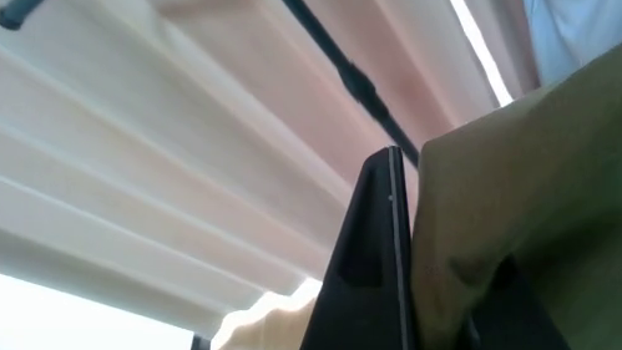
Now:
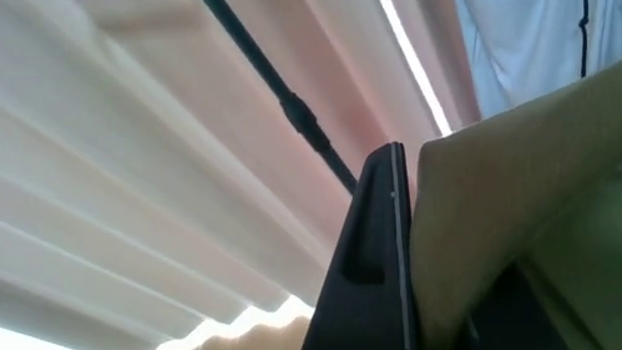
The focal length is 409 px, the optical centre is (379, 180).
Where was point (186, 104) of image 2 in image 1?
[242, 83]
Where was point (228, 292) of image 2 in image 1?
[286, 264]
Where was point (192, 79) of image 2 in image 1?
[247, 57]
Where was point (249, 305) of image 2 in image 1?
[308, 277]
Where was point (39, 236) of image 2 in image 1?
[115, 219]
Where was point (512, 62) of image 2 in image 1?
[577, 10]
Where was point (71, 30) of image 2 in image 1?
[133, 19]
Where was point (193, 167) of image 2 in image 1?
[251, 146]
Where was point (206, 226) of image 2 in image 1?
[265, 202]
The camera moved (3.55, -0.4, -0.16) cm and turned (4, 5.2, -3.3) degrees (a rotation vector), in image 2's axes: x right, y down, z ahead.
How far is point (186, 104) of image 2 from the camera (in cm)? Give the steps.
Match in image 1: (242, 83)
Lens distortion: small
Corrected for the turn = (242, 83) rotated by (-4, -5.2, 3.3) degrees = (207, 101)
Shift in x = 207 - 186 = 21 px
Pixels from centre = 207 - 379 = -172 px
Depth = (focal length * move right - pixels from centre * move ahead) / shift = (409 * 3.55 - (-172) * (-0.16)) / 21 = (1451.95 - 27.52) / 21 = 1424.43 / 21 = 67.8 cm
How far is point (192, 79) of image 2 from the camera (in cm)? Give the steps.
Match in image 1: (247, 57)
Lens distortion: small
Corrected for the turn = (247, 57) rotated by (-4, -5.2, 3.3) degrees = (214, 76)
Shift in x = 214 - 192 = 22 px
Pixels from centre = 214 - 379 = -165 px
Depth = (focal length * move right - pixels from centre * move ahead) / shift = (409 * 3.55 - (-165) * (-0.16)) / 22 = (1451.95 - 26.4) / 22 = 1425.55 / 22 = 64.8 cm
